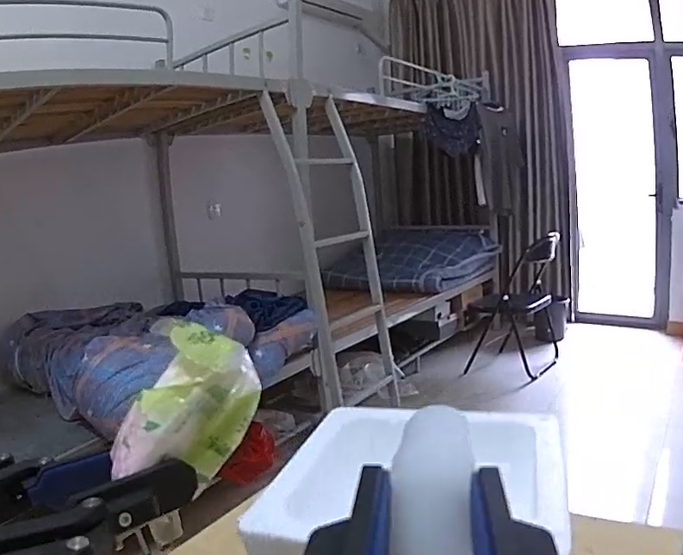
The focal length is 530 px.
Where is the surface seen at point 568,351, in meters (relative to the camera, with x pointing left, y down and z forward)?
(-1.396, 0.439, 3.022)

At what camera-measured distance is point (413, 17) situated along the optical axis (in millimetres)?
3835

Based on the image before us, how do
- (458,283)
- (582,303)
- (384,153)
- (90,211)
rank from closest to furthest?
1. (90,211)
2. (458,283)
3. (582,303)
4. (384,153)

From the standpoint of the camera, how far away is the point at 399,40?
3.946m

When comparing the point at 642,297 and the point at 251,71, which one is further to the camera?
the point at 642,297

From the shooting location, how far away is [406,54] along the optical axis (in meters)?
3.930

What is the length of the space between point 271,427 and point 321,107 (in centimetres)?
138.2

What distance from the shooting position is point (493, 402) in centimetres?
244.8

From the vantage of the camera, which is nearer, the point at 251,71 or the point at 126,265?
the point at 126,265

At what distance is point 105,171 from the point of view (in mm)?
2351

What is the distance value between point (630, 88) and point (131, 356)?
3.439m

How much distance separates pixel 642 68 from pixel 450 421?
3834mm

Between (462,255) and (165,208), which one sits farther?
(462,255)

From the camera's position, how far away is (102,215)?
2.353 metres

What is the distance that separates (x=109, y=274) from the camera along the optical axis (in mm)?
2390

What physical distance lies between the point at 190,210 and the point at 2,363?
1289 millimetres

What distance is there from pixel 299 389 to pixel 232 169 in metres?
1.316

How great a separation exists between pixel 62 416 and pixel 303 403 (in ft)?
3.881

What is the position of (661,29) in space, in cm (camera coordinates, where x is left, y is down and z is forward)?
(-209.0, -181.0, 286.9)

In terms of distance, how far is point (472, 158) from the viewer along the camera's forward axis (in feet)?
11.104

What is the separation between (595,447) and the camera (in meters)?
1.886

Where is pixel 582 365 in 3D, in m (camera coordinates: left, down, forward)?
(-1.367, 0.487, 2.755)

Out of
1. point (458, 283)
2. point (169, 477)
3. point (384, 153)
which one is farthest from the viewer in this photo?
point (384, 153)
